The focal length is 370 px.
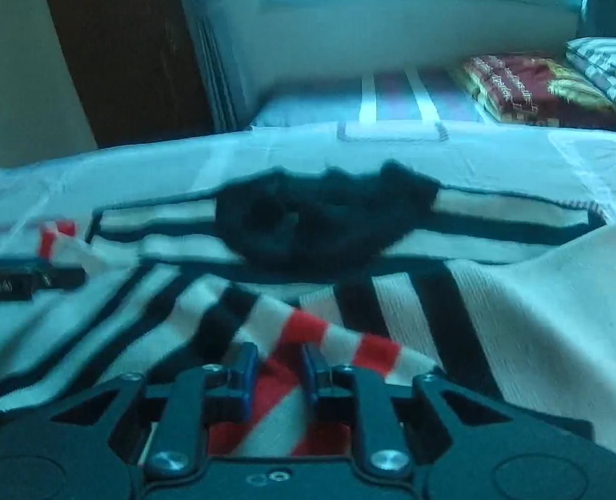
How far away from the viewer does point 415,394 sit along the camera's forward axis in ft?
0.280

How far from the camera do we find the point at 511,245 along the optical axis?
19.4 cm

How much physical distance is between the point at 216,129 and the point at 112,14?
92.7cm

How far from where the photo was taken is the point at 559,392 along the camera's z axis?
0.115m

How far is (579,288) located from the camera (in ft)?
0.495

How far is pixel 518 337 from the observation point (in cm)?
13.5

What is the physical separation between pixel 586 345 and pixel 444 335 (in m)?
0.066

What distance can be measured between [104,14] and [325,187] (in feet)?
6.863

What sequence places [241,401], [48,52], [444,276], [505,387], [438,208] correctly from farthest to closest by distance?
1. [48,52]
2. [438,208]
3. [444,276]
4. [505,387]
5. [241,401]

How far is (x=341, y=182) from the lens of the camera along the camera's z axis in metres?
0.259

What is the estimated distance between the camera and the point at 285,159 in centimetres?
32.6

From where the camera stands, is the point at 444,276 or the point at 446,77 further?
the point at 446,77

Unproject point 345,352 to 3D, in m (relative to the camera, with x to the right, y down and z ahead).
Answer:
(0.015, 0.041, 0.145)

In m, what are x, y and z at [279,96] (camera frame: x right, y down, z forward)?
(-0.115, -0.662, 1.518)

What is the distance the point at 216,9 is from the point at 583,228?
1714 millimetres

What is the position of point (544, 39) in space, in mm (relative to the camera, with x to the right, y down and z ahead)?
(1183, -1051, 1363)

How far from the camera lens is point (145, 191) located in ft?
1.077

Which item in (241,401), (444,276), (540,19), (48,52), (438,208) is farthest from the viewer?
(48,52)

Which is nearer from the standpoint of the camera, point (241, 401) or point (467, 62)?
point (241, 401)

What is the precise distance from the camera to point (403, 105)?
1.266 meters

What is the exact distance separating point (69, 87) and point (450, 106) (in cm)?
208.6

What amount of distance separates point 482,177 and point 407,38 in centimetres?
160.7

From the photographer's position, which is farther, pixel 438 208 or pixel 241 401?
pixel 438 208
